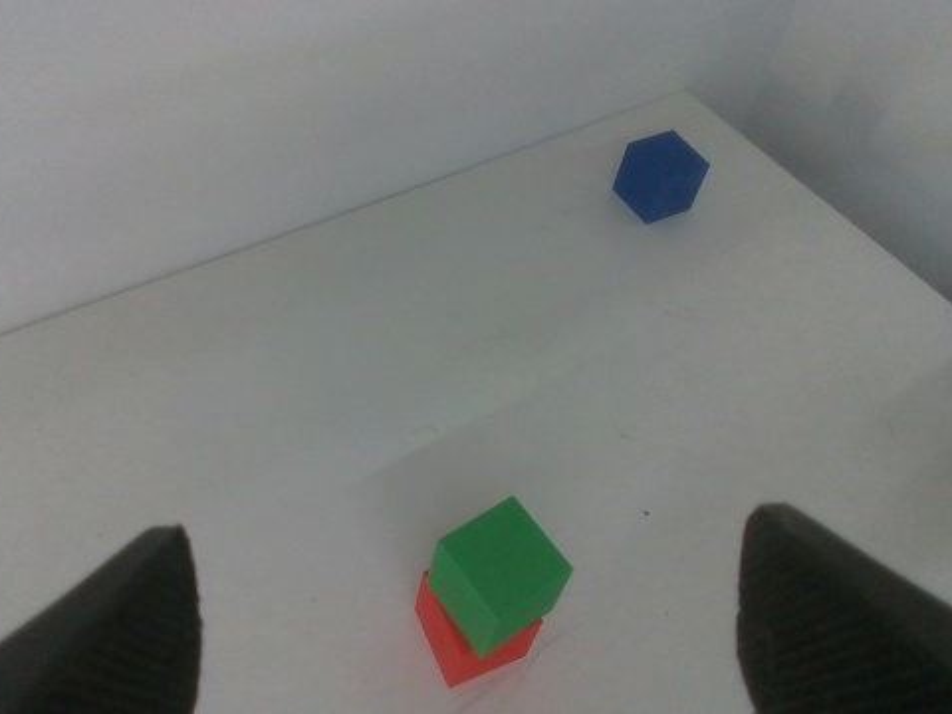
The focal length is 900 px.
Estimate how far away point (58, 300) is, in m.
0.64
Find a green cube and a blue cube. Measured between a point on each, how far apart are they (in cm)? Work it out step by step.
Green cube: at (500, 568), depth ≈ 43.5 cm
Blue cube: at (665, 167), depth ≈ 77.2 cm
Offset in the image plane ≈ 31.0 cm
Depth offset = 77.2 - 43.5 = 33.7 cm
Distance = sqrt(offset in the image plane^2 + depth offset^2) = sqrt(31.0^2 + 33.7^2) = 45.8 cm
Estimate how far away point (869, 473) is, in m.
0.64
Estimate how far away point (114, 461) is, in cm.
59.4
